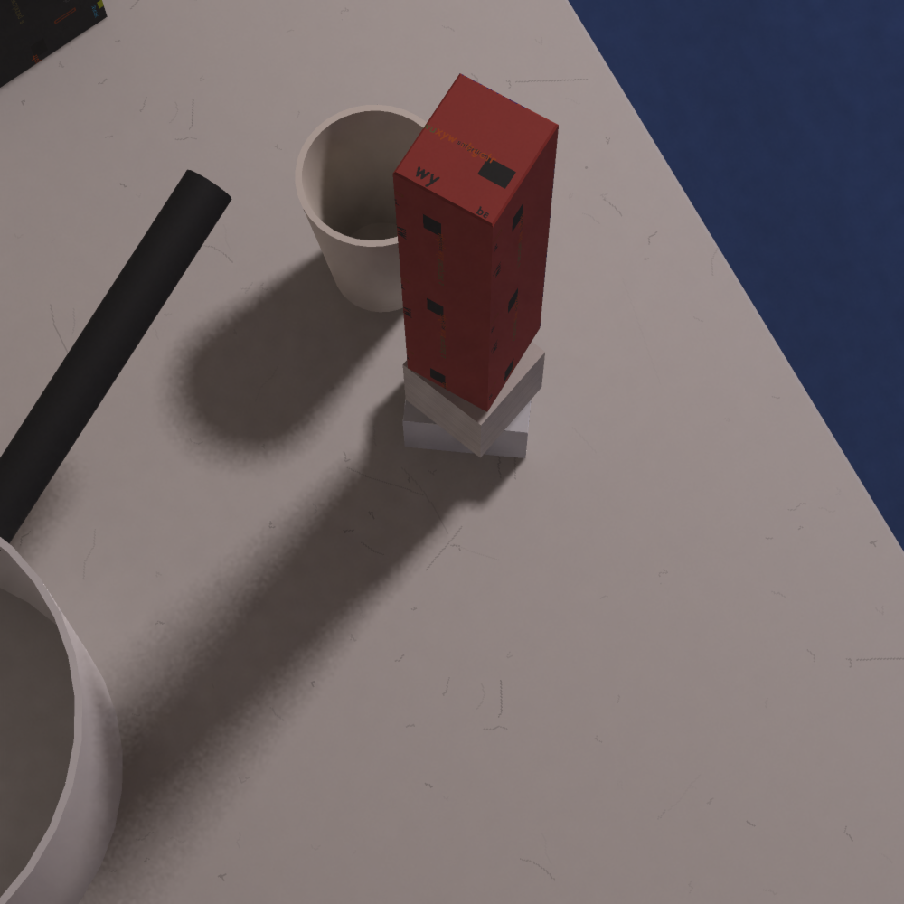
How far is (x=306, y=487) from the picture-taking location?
3.047ft

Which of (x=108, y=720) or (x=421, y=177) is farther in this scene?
(x=108, y=720)

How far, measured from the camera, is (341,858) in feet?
2.868

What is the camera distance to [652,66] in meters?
1.503

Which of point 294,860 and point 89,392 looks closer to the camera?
point 89,392

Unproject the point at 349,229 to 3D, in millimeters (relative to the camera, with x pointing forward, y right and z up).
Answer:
(960, -49, 107)

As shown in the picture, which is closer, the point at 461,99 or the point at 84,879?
the point at 461,99

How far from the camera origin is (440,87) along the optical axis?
0.995m

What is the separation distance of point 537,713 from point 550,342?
7.02 inches

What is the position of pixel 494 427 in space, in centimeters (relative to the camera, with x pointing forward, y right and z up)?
(87.7, 1.8, 1.1)

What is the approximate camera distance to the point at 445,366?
833mm

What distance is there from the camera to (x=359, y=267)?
0.892m

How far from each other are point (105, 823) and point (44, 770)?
4.6 cm

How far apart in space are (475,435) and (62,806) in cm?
23.8

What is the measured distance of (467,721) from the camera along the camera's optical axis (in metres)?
0.893

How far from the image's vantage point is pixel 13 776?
88.3 centimetres

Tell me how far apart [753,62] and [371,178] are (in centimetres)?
46.5
